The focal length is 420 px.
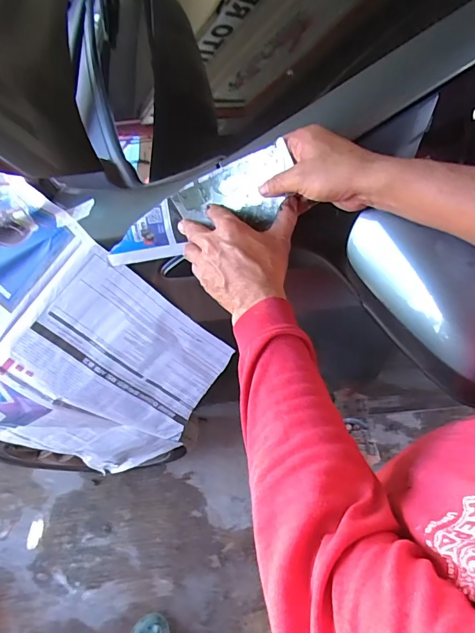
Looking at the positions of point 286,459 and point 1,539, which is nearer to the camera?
point 286,459

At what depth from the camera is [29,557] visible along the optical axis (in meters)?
1.19

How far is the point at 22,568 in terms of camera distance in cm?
117.1

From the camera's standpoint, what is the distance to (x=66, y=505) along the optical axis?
1.25 metres

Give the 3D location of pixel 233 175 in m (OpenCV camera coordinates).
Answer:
(-0.004, -0.169, 0.505)

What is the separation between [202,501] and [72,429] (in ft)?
2.03

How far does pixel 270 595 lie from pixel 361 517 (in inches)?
3.11

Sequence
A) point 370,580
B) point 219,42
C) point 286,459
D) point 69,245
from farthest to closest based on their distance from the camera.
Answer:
point 219,42
point 69,245
point 286,459
point 370,580

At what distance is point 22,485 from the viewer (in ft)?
4.13

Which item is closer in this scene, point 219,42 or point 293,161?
point 293,161

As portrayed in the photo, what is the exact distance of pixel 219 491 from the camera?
1.29 metres

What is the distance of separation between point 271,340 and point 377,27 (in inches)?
33.00

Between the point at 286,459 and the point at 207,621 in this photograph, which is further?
the point at 207,621

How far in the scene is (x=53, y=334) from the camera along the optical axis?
0.62m

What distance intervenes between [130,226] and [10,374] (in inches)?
12.57

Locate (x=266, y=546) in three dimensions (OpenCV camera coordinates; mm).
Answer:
(20, 157, 289)

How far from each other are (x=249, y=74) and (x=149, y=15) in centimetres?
30.5

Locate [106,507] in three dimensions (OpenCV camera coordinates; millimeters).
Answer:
(-383, 561, 1241)

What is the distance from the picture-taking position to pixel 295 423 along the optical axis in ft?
1.13

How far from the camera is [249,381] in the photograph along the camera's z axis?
1.266 feet

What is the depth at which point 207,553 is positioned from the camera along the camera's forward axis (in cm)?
121.0

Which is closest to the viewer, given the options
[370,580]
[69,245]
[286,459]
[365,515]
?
[370,580]

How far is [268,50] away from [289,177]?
2.859 ft
